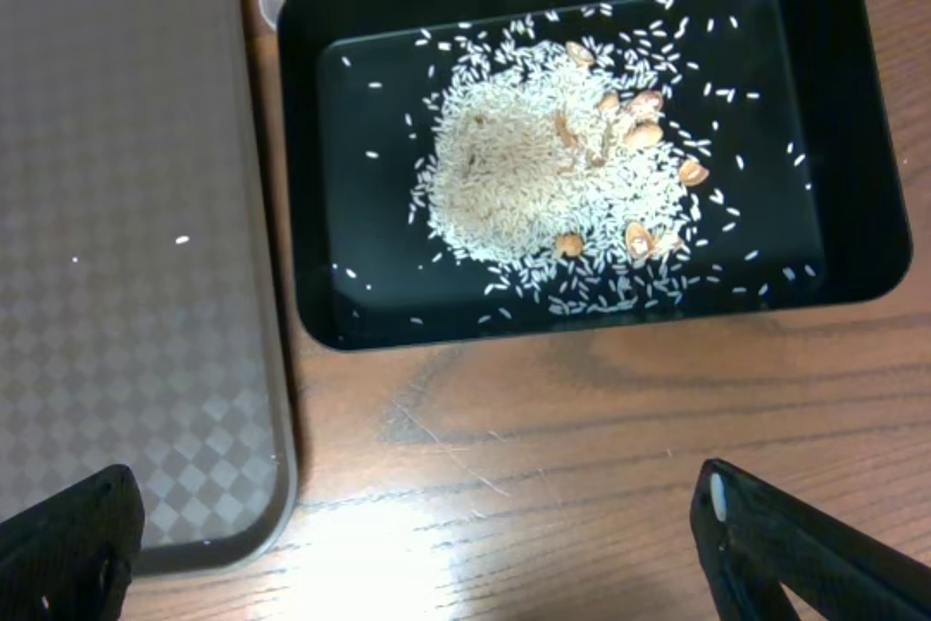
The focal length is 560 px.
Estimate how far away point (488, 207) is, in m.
0.290
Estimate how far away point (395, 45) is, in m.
0.310
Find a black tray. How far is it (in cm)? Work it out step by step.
Position in the image: (826, 232)
Opposite edges: (290, 177), (889, 136)
Size in pixels = sqrt((889 - 290)^2 + (177 - 136)^2) = 600 px
Actual size ≈ 27.3 cm
Distance = focal length * actual size / size in pixels = 560 * 27.3 / 600 = 25.5 cm
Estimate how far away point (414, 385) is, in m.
0.293
